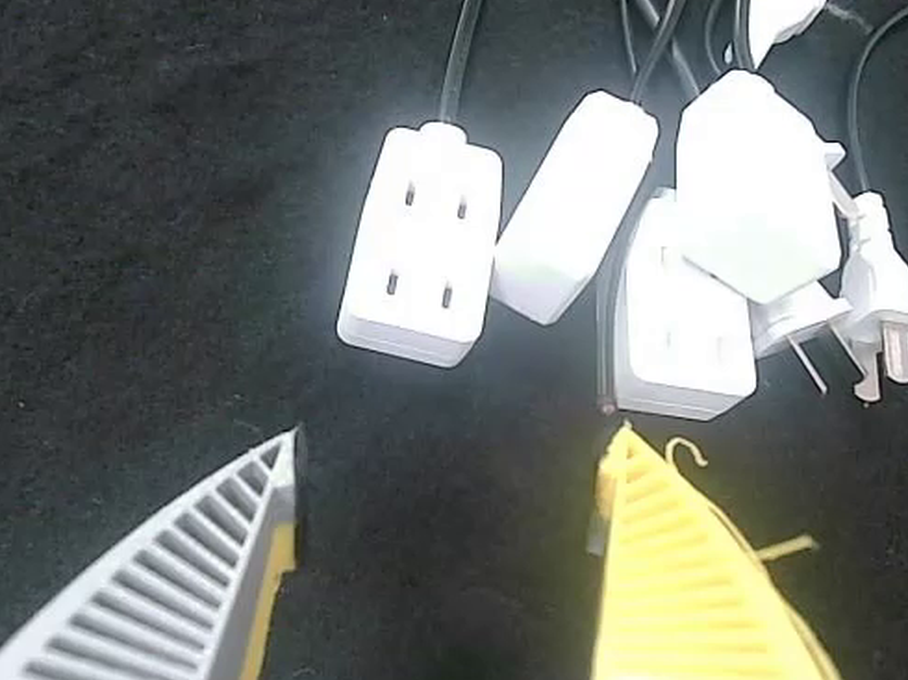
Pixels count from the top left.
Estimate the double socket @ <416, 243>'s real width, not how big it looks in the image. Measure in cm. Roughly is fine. 3 centimeters.
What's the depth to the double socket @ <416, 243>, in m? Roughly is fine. 0.18 meters.
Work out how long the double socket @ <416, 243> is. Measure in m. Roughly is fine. 0.06 meters.
